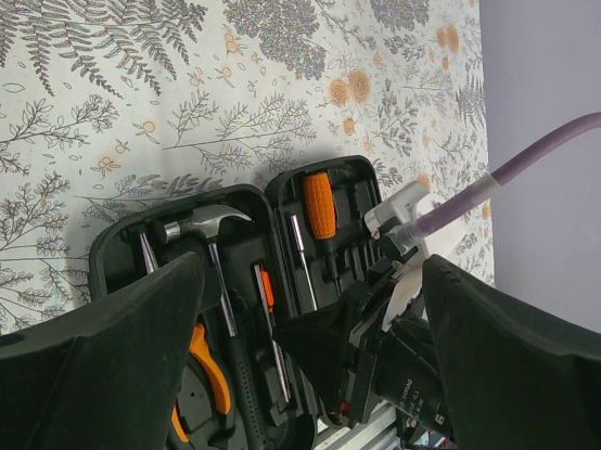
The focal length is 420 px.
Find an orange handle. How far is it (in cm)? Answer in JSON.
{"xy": [317, 185], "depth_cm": 39.3}
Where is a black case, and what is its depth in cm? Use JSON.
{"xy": [286, 426], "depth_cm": 37.7}
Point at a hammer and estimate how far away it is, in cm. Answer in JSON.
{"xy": [204, 223], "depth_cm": 31.0}
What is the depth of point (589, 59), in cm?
70.1
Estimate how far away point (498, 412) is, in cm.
8.6
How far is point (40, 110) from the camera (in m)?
0.257
